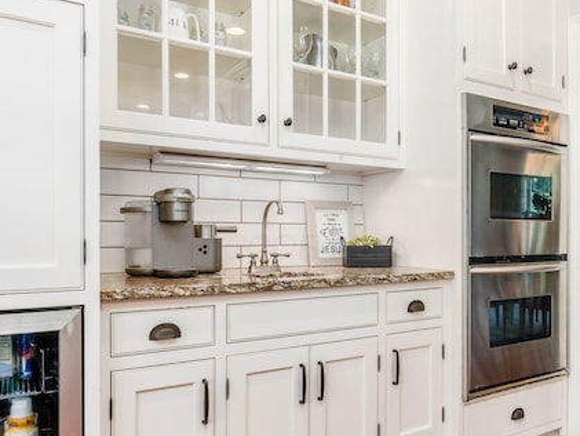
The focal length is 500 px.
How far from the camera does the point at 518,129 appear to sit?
2326 mm

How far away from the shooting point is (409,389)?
204 cm

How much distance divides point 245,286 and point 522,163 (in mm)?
1483

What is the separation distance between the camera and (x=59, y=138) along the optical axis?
141 centimetres

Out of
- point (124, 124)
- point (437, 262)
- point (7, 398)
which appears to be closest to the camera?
point (7, 398)

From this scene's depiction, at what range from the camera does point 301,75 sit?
223 cm

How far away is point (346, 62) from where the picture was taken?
2.38m

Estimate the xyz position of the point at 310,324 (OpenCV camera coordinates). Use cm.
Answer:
(8, 40, 183)

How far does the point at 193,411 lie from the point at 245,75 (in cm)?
133

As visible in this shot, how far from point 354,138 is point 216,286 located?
1061 mm

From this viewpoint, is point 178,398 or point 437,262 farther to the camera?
point 437,262

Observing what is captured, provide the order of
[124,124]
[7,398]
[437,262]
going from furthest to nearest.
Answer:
1. [437,262]
2. [124,124]
3. [7,398]

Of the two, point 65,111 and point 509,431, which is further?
point 509,431

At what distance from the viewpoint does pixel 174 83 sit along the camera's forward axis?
198 centimetres

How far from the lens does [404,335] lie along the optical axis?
2039mm

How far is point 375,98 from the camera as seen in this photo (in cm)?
244

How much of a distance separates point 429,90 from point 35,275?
178 centimetres

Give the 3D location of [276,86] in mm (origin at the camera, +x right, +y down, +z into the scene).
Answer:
(-56, -550, 2133)

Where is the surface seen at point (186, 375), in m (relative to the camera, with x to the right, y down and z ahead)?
(-0.33, 0.51, 1.59)

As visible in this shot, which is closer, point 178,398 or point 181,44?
point 178,398

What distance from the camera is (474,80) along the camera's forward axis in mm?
2212

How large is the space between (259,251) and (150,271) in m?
0.65

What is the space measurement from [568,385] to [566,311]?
0.39 meters
